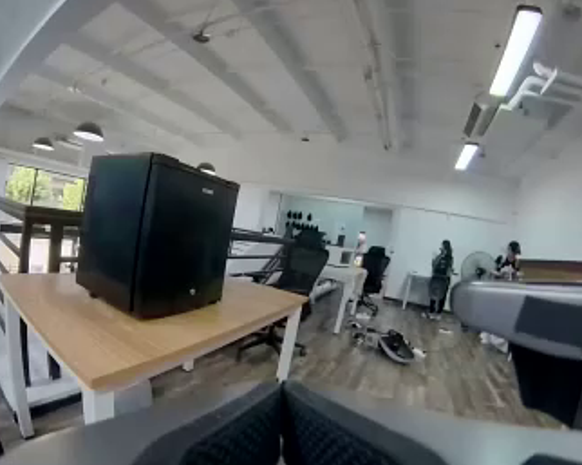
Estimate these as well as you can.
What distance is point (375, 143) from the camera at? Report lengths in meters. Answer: 6.4 m
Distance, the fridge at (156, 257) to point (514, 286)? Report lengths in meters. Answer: 0.8 m
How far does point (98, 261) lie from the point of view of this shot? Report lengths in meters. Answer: 0.8 m
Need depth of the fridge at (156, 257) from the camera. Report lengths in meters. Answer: 0.8 m
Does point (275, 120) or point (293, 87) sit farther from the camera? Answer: point (275, 120)
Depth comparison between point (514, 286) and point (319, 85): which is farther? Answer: point (319, 85)
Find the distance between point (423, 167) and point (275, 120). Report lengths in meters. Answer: 3.7 m
